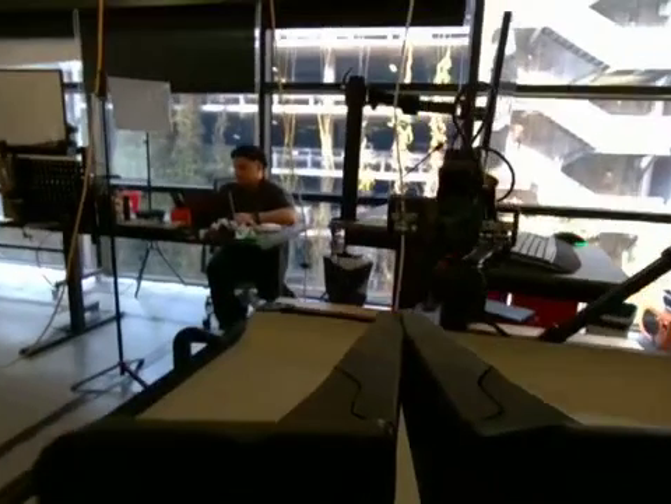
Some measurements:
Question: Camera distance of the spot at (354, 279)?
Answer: 3.18 m.

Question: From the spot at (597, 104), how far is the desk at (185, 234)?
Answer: 2.79 m.

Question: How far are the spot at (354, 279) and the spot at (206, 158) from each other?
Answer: 1.53 m.

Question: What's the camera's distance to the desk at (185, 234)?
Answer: 2.16 m.

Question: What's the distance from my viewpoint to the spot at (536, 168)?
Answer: 3.19 m.

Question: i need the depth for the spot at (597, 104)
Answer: 3.02 m.

